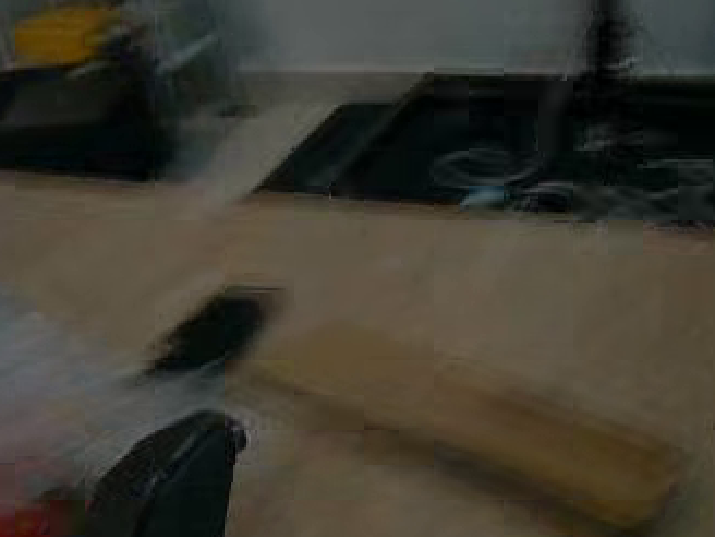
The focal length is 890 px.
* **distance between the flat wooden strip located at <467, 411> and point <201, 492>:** 20.2 centimeters
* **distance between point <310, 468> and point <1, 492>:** 8.9 centimeters
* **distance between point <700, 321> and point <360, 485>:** 13.1 centimeters
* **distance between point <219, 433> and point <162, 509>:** 1.9 centimeters
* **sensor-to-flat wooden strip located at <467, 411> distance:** 29.0 centimeters
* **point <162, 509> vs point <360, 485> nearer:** Point <162, 509>
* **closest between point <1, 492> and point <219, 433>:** Point <219, 433>
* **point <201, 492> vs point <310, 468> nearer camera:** Point <201, 492>
